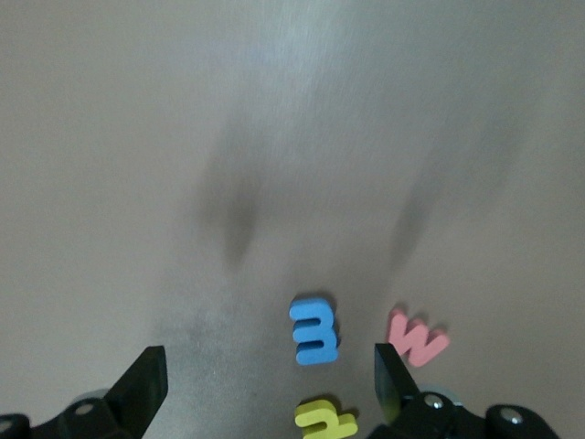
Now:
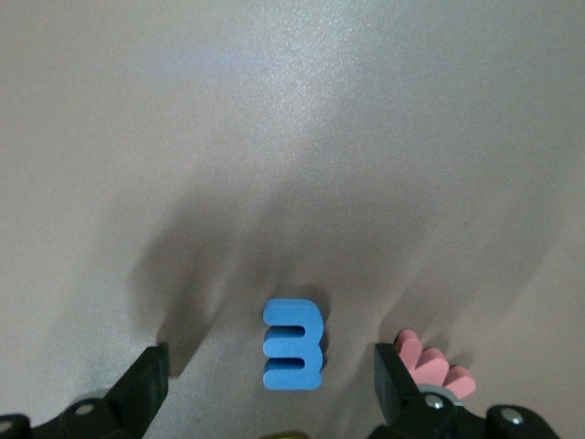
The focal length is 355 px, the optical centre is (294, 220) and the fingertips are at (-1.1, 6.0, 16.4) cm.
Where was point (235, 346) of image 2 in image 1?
[273, 338]
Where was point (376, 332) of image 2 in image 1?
[373, 315]
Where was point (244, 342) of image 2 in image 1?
[279, 334]
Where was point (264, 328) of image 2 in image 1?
[292, 322]
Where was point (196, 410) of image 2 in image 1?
[252, 387]
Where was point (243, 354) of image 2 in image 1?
[280, 343]
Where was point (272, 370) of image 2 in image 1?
[302, 351]
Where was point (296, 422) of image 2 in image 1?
[325, 387]
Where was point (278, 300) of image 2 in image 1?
[298, 301]
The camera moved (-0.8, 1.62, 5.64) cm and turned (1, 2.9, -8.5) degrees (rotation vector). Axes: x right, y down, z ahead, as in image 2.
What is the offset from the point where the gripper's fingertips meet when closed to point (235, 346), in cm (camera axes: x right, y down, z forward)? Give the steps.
In image 1: (273, 338)
Lens distortion: small
Corrected for the turn = (273, 338) rotated by (-1, -2.9, 8.5) degrees = (237, 340)
Shift in y = 340 - 346 = -6 px, too small to triangulate
Depth: about 14.9 cm
Right of the camera = (x - centre x) * depth / focal length = (235 - 294) * 14.9 / 355 = -2.5 cm
Down from the camera = (y - centre y) * depth / focal length = (346 - 220) * 14.9 / 355 = 5.3 cm
From the fingertips = (right, down, depth) - fingertips = (-2.5, 5.3, 14.9) - (-1.1, 6.0, 16.4) = (-1.4, -0.7, -1.5) cm
Would the fingertips close on that exact spot? yes
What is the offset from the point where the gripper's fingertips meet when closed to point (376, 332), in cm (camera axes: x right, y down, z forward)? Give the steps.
In image 1: (373, 315)
Lens distortion: small
Corrected for the turn = (373, 315) rotated by (-1, -2.9, 8.5) degrees = (340, 330)
Shift in x = 340 - 376 = -36 px
Pixels from centre = 340 - 294 = 46 px
Depth = (focal length * move right - pixels from centre * move ahead) / shift = (355 * (-0.8) - 46 * 5.64) / (-36) = (-284 - 259.44) / (-36) = -543.44 / (-36) = 15.1 cm
Right of the camera = (x - centre x) * depth / focal length = (376 - 294) * 15.1 / 355 = 3.5 cm
Down from the camera = (y - centre y) * depth / focal length = (332 - 220) * 15.1 / 355 = 4.8 cm
From the fingertips = (right, down, depth) - fingertips = (3.5, 4.8, 15.1) - (-1.1, 6.0, 16.4) = (4.6, -1.2, -1.3) cm
Would the fingertips close on that exact spot? maybe
